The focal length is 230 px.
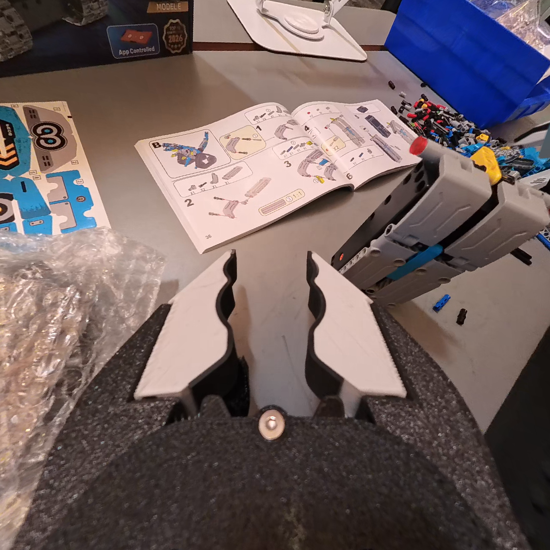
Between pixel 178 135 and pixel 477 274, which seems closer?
pixel 178 135

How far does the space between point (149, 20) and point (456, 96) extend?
1.607 ft

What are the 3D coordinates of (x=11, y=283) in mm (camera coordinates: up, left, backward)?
(-4, 114, -100)

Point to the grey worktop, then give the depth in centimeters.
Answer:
[244,89], 28.6 centimeters

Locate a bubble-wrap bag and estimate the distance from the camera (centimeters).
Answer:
(53, 303), 9.9 centimeters

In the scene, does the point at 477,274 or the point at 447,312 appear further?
the point at 477,274

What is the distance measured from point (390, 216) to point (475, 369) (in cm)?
16.6

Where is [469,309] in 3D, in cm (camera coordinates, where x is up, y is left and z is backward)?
(-3.3, -18.8, -22.2)

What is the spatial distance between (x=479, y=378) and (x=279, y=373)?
0.566 ft

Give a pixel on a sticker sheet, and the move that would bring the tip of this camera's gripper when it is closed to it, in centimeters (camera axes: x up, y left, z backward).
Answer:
(38,166), offset (6.8, 18.0, -2.3)

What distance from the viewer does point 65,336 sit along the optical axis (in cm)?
9.5

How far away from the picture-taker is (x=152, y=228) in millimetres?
178

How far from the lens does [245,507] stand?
0.040m

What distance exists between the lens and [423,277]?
14.9cm

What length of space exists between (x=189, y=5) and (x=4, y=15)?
0.542 feet

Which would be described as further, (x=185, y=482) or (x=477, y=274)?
(x=477, y=274)

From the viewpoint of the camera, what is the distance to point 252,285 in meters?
0.178

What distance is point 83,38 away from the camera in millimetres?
216

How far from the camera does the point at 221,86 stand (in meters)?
0.277

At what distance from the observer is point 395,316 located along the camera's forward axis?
0.198 metres

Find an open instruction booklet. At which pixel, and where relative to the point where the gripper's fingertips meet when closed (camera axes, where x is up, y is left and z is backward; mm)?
[261,175], offset (79, 12, -65)
